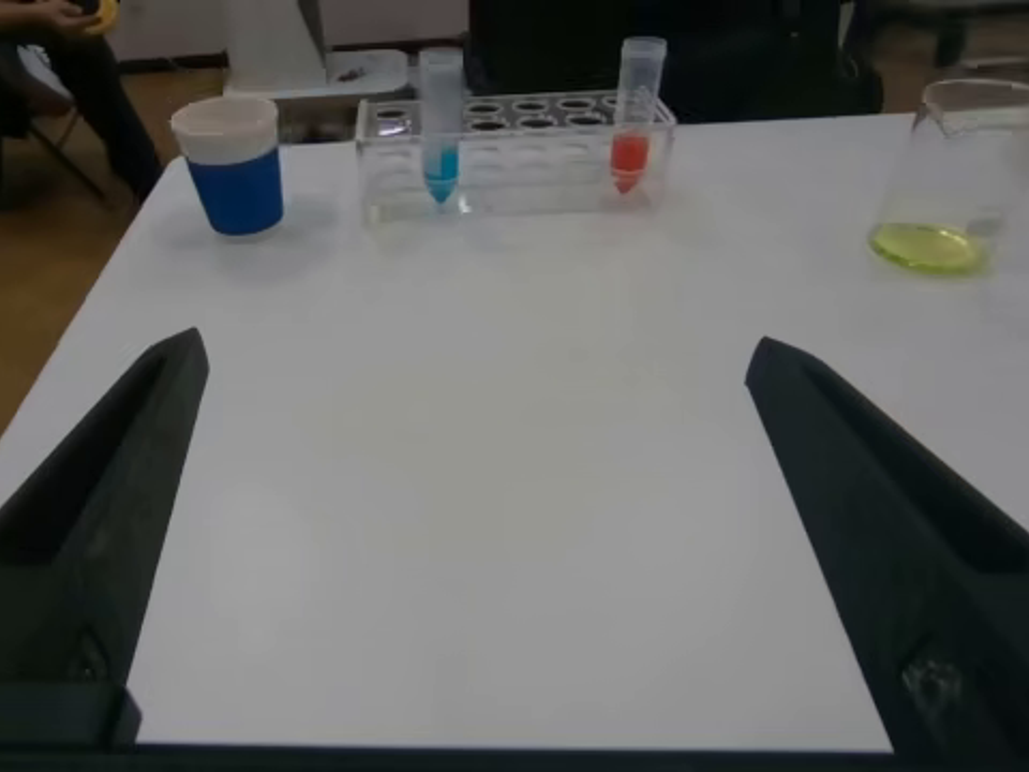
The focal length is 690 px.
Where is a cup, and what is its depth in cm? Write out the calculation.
Location: (245, 200)
Edge pixels: (223, 97), (231, 234)
Size in pixels = √((231 - 223)² + (234 - 97)²) = 137 px
True size ≈ 10.5 cm
Depth = focal length · true size / size in pixels = 690 · 10.5 / 137 = 52.9 cm
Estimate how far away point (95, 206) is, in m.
2.208
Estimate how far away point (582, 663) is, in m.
0.280
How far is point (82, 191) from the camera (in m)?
2.294
